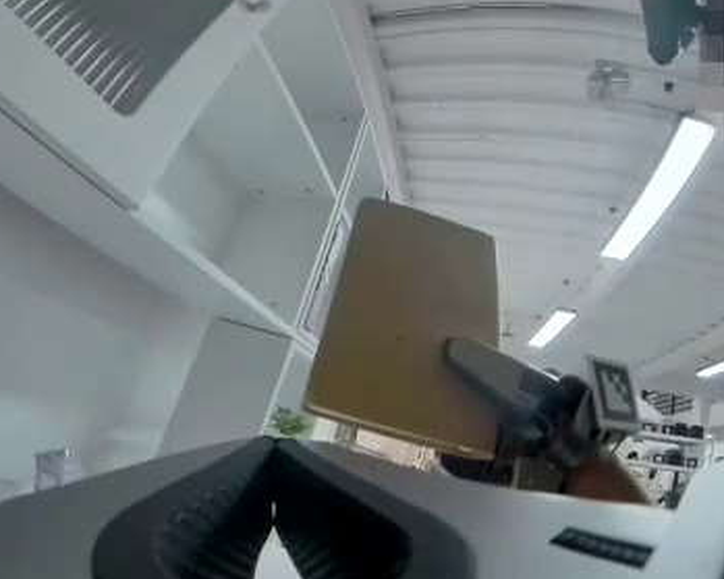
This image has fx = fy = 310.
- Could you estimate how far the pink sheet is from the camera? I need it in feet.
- This photo doesn't show any pink sheet.
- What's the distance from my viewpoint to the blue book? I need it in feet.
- I can't tell, because I don't see any blue book.
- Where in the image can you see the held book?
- (403,328)
